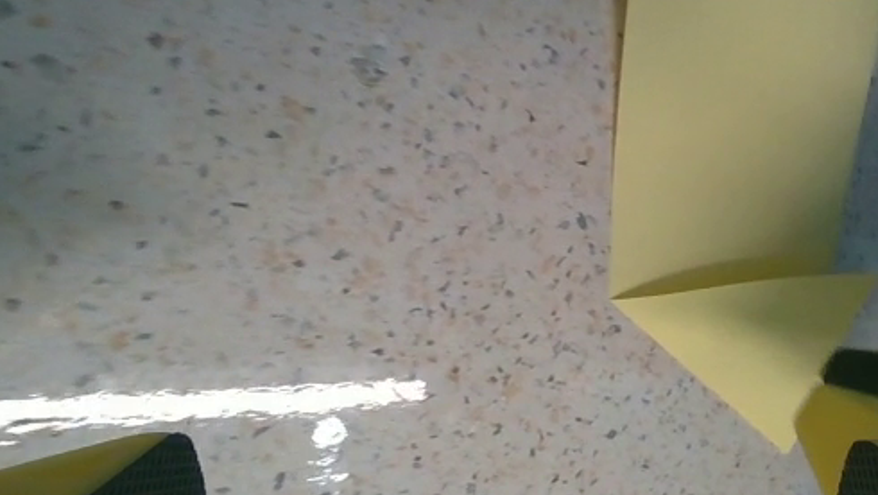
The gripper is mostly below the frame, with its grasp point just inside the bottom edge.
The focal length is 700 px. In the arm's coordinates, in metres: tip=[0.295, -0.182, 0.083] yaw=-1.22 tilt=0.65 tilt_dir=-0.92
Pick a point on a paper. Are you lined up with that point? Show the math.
Paper: pixel (749, 54)
Going straight down, the gripper lands at: (321, 294)
Gap right in the image ≈ 0.134 m
Gap up in the image ≈ 0.046 m
Image right, in the arm's axes = (cos(yaw), sin(yaw)) = (cos(-1.22), sin(-1.22)) = (0.344, -0.939)
Image up, in the arm's axes = (-sin(yaw), cos(yaw)) = (0.939, 0.344)
Move = gap right · image right + gap up · image up = 0.134 · (0.344, -0.939) + 0.046 · (0.939, 0.344) = (0.089, -0.110) m
New position = tip + move = (0.295, -0.182) + (0.089, -0.110) = (0.384, -0.292) m
Length of the move = √(0.089² + (-0.110)²) = 0.141 m
Lined up (within 0.02 m)? 0.141 ≥ 0.02, so no
